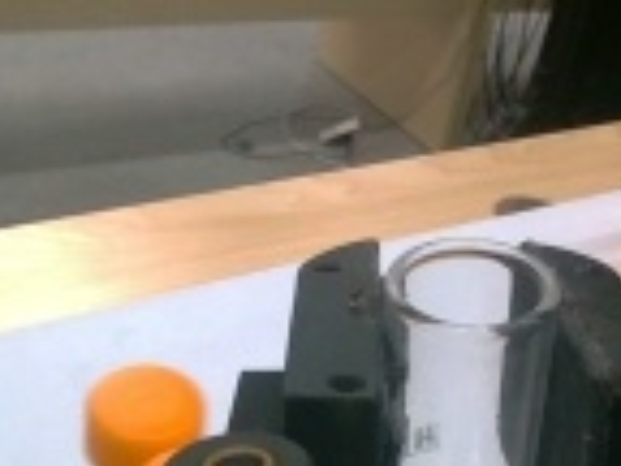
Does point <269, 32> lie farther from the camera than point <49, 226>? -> yes
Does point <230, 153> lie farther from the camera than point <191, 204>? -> yes
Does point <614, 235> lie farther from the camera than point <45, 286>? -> yes
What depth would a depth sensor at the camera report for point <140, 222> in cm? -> 48.8 cm
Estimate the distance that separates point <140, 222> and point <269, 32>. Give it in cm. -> 214.1 cm
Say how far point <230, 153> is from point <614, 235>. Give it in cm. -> 150.1 cm
